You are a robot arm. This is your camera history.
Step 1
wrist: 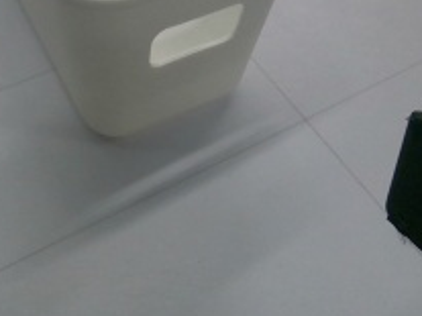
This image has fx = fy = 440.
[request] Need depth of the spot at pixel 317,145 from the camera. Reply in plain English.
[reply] The spot at pixel 317,145 sits about 9.1in away.
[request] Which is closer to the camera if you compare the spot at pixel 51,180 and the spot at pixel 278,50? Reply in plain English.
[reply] The spot at pixel 51,180 is closer to the camera.
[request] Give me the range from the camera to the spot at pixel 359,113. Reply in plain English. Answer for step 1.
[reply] The spot at pixel 359,113 sits about 9.7in away.
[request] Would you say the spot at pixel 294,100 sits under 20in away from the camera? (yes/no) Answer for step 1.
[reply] Yes
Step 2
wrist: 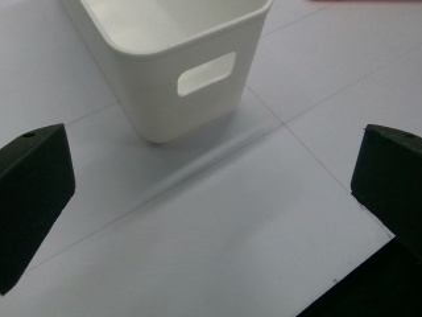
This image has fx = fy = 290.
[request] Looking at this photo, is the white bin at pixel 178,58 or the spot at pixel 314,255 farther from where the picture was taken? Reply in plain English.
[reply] The spot at pixel 314,255 is the farther one.
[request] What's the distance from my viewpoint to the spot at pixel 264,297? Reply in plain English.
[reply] 6.7in, roughly.
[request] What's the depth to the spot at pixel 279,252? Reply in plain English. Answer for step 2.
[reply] The spot at pixel 279,252 sits about 7.2in away.
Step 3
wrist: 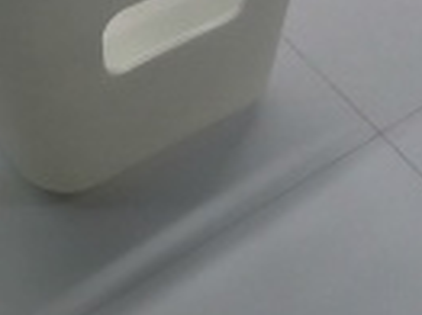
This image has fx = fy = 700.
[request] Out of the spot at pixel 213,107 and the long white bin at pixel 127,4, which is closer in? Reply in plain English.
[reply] The long white bin at pixel 127,4.
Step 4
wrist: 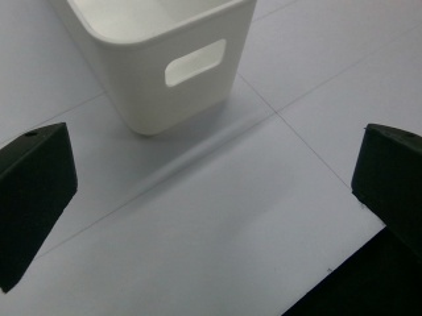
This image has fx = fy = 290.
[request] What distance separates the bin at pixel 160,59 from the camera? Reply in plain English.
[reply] The depth is 5.6in.
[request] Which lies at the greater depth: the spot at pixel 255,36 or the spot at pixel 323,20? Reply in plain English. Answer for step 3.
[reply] Farther: the spot at pixel 323,20
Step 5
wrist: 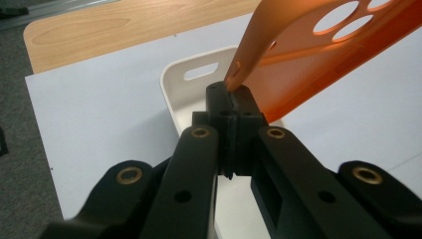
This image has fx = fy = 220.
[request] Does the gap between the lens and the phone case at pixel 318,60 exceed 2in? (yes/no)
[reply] Yes
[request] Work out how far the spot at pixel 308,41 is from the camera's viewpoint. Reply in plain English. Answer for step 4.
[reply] 10.5in or so.
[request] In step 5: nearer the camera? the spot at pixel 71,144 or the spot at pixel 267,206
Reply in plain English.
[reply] The spot at pixel 267,206 is closer to the camera.
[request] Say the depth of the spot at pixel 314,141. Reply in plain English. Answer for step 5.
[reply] Looks like 11.7in.
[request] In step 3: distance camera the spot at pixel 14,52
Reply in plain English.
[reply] It's roughly 5.9in from the lens.
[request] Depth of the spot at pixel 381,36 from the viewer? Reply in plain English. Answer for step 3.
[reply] Looks like 9.9in.
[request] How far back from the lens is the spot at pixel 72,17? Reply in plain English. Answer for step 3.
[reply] I'd estimate 5.8in.
